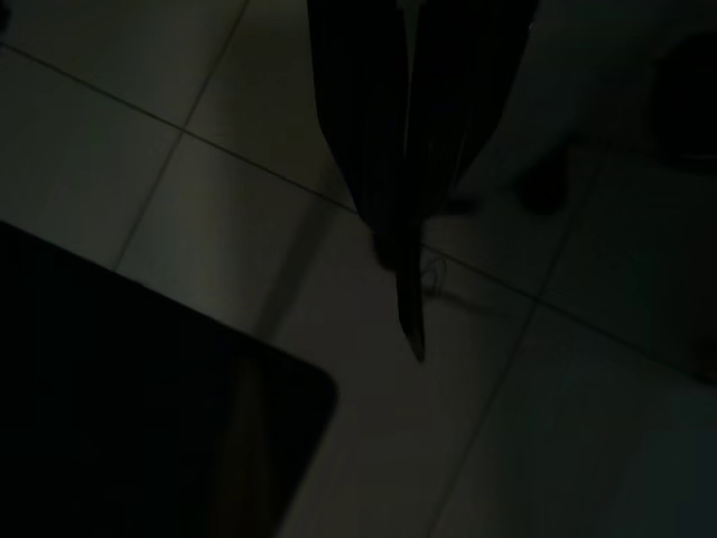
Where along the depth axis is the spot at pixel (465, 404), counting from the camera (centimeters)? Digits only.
67

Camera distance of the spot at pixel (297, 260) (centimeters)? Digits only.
68

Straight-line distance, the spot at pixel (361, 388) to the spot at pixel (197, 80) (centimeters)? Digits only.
54

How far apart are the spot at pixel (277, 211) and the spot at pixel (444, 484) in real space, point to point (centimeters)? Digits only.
49

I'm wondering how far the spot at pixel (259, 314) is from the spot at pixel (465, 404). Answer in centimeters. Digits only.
34

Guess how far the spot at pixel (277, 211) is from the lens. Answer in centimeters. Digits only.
68

